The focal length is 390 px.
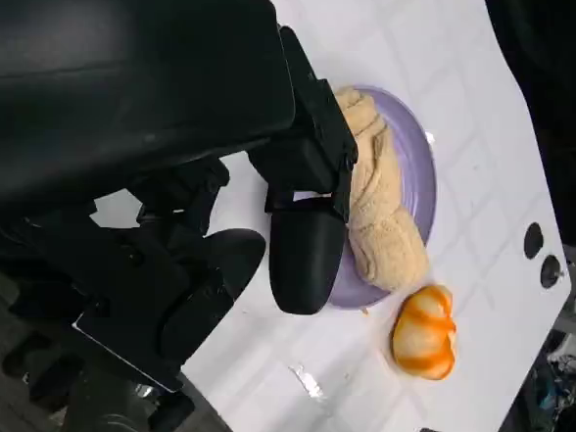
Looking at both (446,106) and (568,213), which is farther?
(568,213)

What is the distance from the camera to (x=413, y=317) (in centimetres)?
40.6

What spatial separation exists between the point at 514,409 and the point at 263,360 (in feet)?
3.852

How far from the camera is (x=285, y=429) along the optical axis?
1.147 ft

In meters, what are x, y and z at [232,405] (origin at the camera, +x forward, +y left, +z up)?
(0.317, 0.046, -0.158)

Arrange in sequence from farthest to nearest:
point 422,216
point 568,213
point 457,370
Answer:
point 568,213, point 457,370, point 422,216

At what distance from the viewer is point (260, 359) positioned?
1.073ft

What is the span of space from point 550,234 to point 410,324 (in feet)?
1.226

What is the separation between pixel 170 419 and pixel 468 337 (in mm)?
765

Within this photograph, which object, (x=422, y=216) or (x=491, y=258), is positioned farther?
(x=491, y=258)

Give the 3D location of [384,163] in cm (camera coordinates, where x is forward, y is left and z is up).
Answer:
(30.2, -7.6, 4.2)

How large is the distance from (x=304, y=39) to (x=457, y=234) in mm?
299

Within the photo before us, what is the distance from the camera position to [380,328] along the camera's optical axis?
16.07 inches

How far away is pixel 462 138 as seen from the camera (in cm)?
45.7

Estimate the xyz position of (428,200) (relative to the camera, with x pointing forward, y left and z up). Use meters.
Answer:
(0.398, -0.146, 0.016)

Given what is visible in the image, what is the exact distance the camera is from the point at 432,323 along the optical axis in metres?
0.402

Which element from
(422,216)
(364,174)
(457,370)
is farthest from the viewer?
(457,370)

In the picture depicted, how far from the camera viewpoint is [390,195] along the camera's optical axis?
313 mm

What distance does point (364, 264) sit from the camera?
1.118 feet

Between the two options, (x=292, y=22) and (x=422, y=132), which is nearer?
(x=292, y=22)

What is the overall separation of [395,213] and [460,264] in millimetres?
212

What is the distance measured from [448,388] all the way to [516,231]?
246 millimetres

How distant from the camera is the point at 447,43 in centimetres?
42.4
